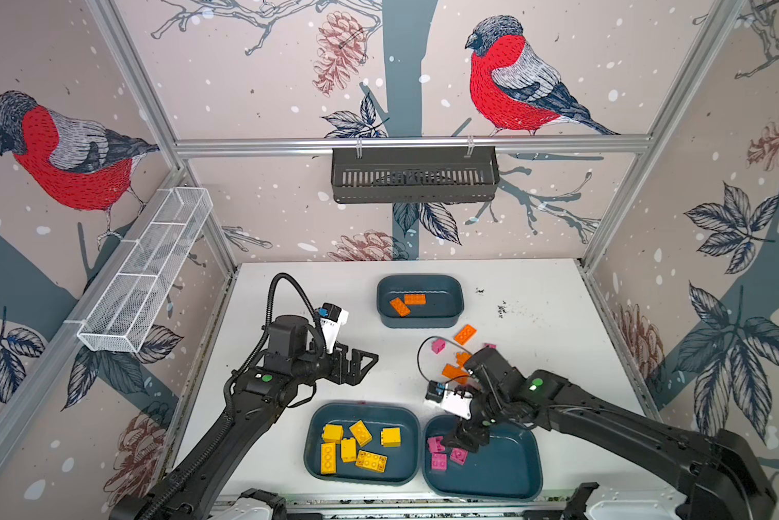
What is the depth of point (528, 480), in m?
0.803
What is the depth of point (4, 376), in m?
0.557
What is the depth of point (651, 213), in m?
0.998
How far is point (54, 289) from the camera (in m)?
0.652
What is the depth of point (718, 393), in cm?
77.0
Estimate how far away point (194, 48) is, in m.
0.818
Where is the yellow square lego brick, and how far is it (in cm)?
(390, 437), 85.0 cm
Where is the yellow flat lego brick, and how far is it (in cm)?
(358, 430), 87.6 cm
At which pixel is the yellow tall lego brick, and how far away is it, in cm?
(349, 445), 84.2 cm
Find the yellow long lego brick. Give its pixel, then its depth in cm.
(328, 451), 85.1 cm
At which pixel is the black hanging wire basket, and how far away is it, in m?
(378, 175), 1.103 m
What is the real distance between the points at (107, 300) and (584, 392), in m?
0.837
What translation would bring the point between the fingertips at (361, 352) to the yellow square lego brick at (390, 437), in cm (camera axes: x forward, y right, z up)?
4.5, 6.2, -19.8
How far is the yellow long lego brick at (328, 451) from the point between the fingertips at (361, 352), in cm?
24.7
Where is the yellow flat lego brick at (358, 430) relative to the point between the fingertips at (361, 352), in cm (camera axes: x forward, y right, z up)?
7.1, -1.3, -19.2
